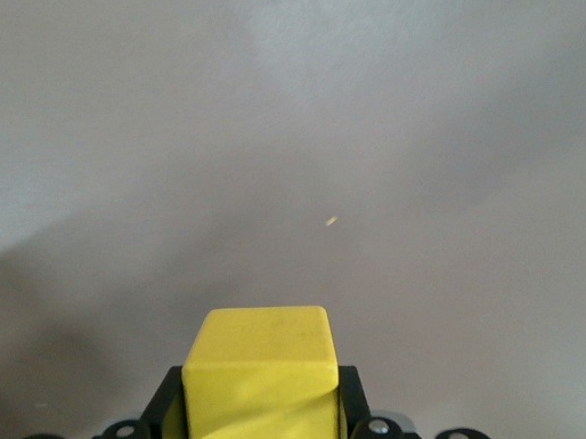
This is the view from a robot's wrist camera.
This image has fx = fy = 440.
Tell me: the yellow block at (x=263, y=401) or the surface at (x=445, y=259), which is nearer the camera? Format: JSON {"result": "yellow block at (x=263, y=401)"}
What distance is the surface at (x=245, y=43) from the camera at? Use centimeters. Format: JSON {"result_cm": 32.5}
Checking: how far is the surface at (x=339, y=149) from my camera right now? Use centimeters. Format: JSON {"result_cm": 34.9}
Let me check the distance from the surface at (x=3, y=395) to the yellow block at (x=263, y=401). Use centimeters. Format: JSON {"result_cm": 37.0}
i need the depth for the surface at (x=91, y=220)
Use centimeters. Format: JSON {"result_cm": 35.4}
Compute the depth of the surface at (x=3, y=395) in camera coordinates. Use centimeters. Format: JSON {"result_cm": 38.9}
